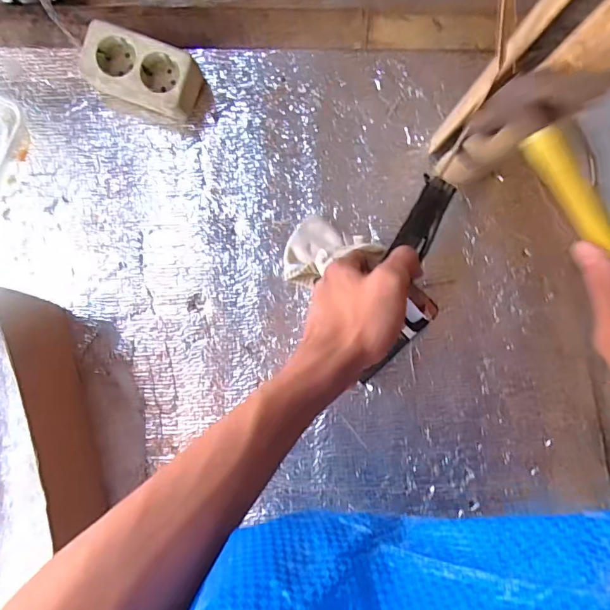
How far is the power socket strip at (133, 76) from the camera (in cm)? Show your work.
Endpoints: (80, 48), (200, 92)
Physical size ≈ 12.7 cm
Size in the image = sqrt((200 - 80)^2 + (92 - 48)^2) = 128 px
Focal length ≈ 440 px
Distance = focal length * physical size / size in the image = 440 * 12.7 / 128 = 43.7 cm
